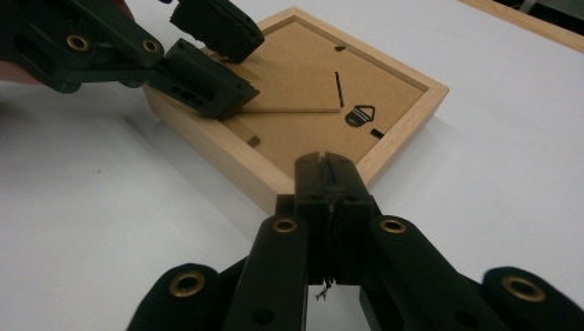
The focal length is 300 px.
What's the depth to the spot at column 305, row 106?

14.9 centimetres.

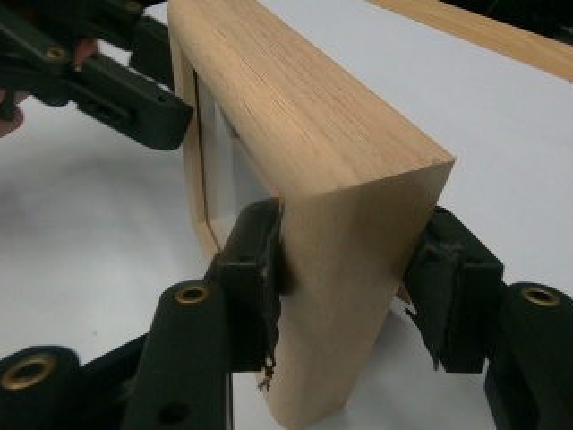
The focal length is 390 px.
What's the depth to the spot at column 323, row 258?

7.8 centimetres.

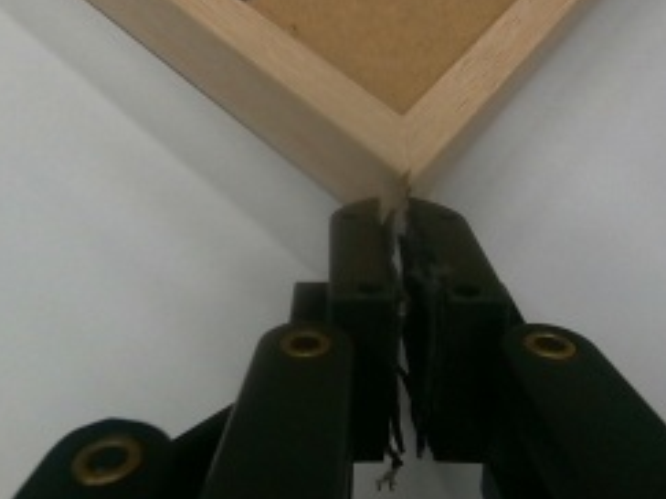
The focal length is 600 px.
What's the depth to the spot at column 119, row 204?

12.3 centimetres.

